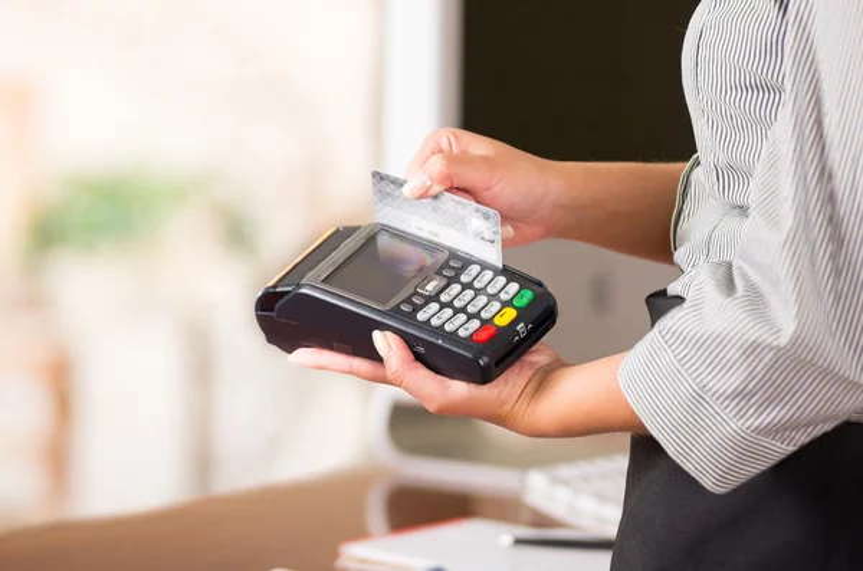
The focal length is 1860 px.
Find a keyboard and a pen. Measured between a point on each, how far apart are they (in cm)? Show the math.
Keyboard: at (580, 492), depth ≈ 158.5 cm
Pen: at (555, 542), depth ≈ 145.0 cm
Offset across the image ≈ 3.9 cm
Depth offset = 158.5 - 145.0 = 13.5 cm
Total distance = √(offset across the image² + depth offset²) = √(3.9² + 13.5²) = 14.1 cm
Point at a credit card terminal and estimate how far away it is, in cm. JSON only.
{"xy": [404, 302], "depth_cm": 117.3}
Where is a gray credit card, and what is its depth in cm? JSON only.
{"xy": [439, 219], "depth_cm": 123.1}
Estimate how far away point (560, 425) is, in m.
1.13
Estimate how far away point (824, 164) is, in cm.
101.6
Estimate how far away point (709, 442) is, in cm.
105.5
